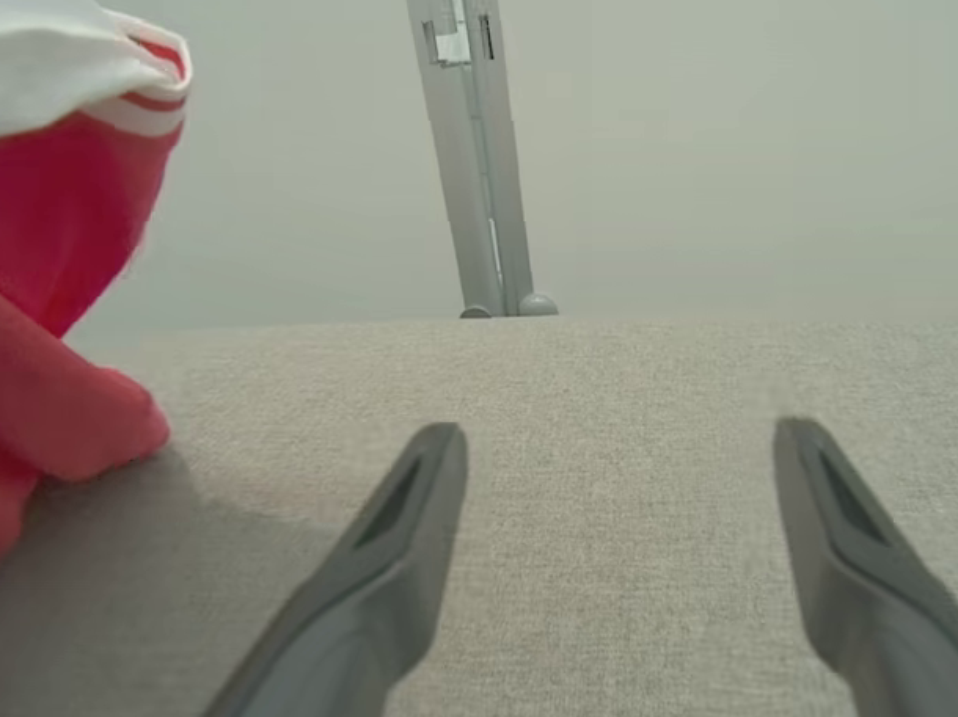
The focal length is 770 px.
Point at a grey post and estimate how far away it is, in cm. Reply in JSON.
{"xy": [468, 71], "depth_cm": 62.3}
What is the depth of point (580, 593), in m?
0.254
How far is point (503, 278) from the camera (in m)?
0.718
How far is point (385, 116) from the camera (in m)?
0.645
